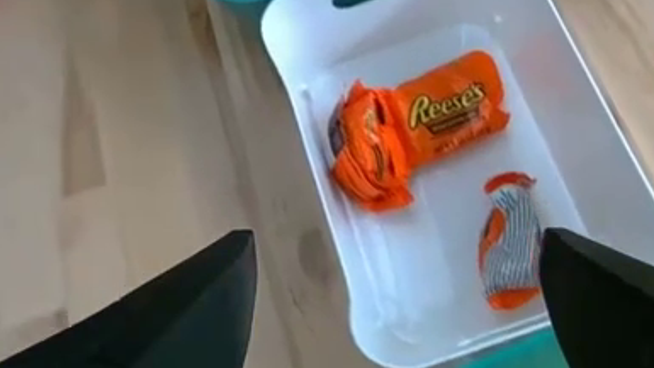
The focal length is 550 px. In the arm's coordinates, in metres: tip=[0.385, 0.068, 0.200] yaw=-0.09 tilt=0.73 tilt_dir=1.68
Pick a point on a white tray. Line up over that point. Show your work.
White tray: at (590, 175)
Where the gripper would land: (440, 323)
Offset right in the picture ≈ 0.079 m
Offset up in the picture ≈ 0.068 m
Picture right, in the arm's axes = (cos(yaw), sin(yaw)) = (cos(-0.09), sin(-0.09)) = (0.996, -0.090)
Picture up, in the arm's axes = (-sin(yaw), cos(yaw)) = (0.090, 0.996)
Move = offset right × picture right + offset up × picture up = 0.079 × (0.996, -0.090) + 0.068 × (0.090, 0.996) = (0.085, 0.061) m
Target = tip + move = (0.385, 0.068) + (0.085, 0.061) = (0.470, 0.129) m
Length of the move = √(0.085² + 0.061²) = 0.105 m
Lined up to begin with (within 0.02 m)? 0.105 ≥ 0.02, so no
